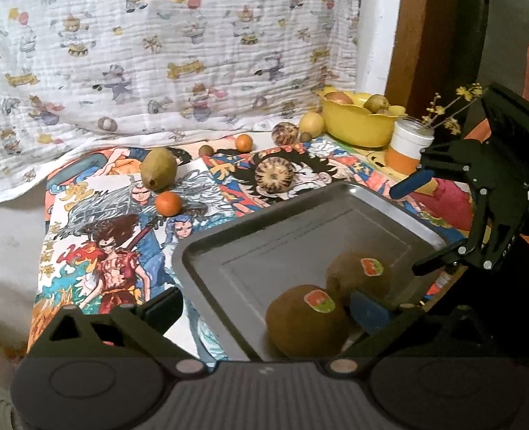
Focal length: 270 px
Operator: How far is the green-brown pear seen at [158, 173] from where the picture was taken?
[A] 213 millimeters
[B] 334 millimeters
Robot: B
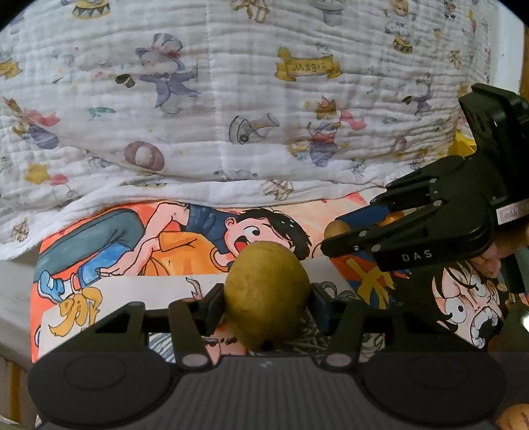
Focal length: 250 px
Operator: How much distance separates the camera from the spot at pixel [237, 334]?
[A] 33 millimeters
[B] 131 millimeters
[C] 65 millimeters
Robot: B
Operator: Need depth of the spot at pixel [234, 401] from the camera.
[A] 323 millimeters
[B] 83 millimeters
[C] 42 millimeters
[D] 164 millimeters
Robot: C
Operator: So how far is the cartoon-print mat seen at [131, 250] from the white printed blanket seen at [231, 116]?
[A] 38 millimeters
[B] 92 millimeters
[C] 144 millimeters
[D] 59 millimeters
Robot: C
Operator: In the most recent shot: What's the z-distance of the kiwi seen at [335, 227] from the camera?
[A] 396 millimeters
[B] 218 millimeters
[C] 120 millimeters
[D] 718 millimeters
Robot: B
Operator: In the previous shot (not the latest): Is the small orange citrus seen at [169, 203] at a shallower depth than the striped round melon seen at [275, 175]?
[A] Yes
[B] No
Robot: A
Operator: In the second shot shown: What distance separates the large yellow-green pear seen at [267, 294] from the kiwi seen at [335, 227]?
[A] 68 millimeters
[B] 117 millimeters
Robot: B
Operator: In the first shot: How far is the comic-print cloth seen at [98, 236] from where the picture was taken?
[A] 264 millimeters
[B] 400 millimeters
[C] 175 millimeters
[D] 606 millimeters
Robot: A
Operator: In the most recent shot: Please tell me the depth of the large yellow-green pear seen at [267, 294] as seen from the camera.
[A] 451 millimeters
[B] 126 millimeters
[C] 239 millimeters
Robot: B
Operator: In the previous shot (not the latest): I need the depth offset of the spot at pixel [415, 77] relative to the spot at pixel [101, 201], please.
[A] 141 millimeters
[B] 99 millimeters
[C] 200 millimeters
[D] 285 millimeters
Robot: C
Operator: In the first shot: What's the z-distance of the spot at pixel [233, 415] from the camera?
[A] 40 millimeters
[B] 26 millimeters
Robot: A
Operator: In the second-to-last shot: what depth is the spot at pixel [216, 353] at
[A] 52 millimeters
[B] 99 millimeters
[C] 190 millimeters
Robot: C
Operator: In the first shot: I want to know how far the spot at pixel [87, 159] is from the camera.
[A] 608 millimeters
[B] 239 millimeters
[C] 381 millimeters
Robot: C
